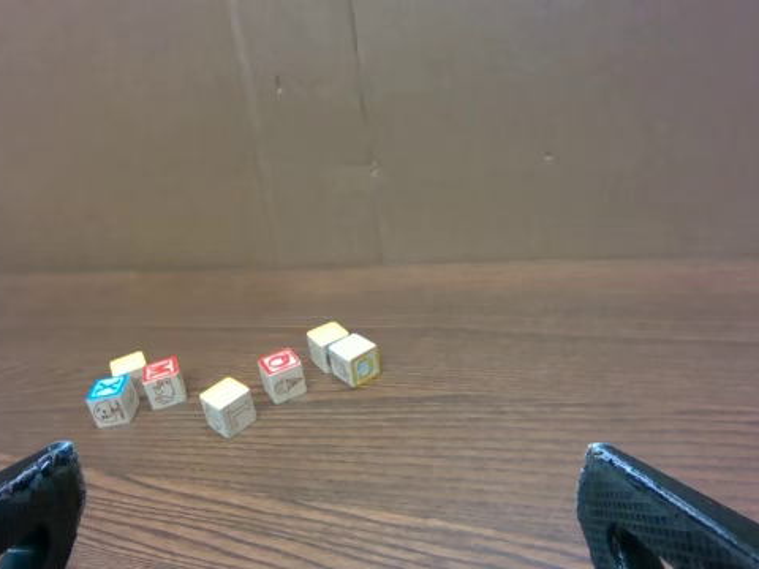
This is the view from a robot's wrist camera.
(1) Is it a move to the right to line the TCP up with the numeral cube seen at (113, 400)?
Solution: no
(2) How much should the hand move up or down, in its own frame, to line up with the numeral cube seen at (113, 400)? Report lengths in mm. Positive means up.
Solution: -194
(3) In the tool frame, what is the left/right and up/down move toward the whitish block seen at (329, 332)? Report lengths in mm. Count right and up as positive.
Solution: (-1, -160)
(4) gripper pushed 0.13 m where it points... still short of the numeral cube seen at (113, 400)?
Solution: yes
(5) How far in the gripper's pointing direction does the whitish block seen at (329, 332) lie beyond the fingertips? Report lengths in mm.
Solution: 326
